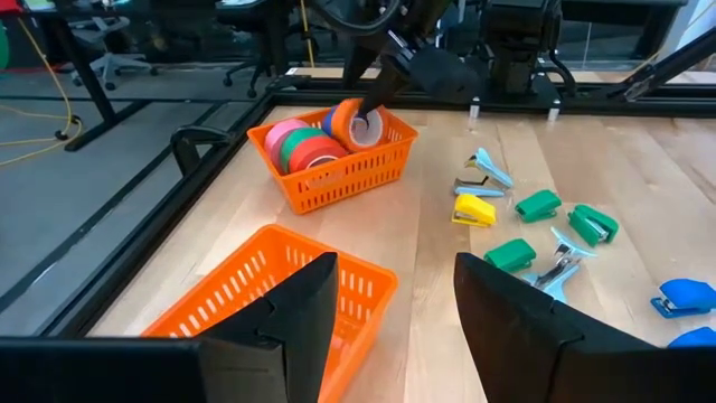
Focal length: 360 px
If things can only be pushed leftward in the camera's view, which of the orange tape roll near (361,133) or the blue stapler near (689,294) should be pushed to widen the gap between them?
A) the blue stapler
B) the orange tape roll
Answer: B
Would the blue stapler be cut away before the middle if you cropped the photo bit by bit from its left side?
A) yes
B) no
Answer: B
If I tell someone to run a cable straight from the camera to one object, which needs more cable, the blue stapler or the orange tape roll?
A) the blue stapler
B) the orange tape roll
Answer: B
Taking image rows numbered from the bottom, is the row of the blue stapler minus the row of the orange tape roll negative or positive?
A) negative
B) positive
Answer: A
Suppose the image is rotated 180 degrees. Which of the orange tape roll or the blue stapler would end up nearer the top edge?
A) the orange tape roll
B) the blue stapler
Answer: B
